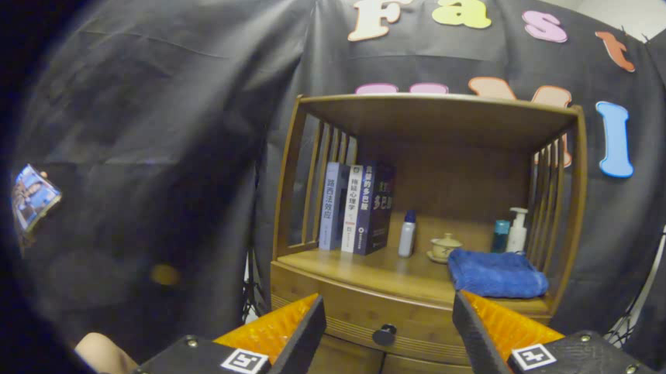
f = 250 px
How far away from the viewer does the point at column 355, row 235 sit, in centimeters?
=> 62.5 centimeters
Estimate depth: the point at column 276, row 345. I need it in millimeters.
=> 85 millimeters
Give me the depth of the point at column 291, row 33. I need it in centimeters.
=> 87.0 centimeters
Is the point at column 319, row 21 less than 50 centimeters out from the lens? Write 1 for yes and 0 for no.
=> 0
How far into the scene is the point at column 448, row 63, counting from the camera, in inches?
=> 27.4 inches
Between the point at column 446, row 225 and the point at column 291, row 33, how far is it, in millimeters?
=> 1034 millimeters
